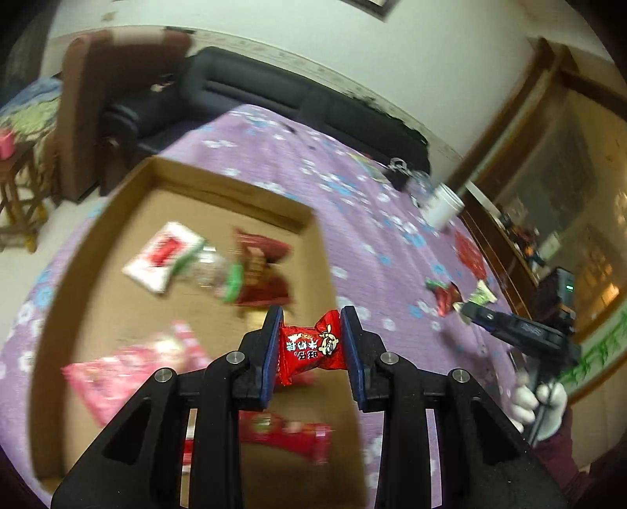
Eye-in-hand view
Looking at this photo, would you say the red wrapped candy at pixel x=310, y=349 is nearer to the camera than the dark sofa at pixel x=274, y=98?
Yes
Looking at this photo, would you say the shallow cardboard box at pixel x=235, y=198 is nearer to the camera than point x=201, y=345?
No
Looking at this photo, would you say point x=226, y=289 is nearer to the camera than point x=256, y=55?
Yes
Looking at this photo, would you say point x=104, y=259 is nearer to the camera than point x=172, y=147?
Yes
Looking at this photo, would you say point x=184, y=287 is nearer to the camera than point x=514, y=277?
Yes
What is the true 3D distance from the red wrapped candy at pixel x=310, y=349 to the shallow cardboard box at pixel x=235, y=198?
Measured point to point, the red wrapped candy at pixel x=310, y=349 and the shallow cardboard box at pixel x=235, y=198 are 7.9 inches apart.
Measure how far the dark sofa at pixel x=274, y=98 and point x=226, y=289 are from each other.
In the real scene, the dark sofa at pixel x=274, y=98 and point x=226, y=289 are separated by 56.8 inches, point to point.
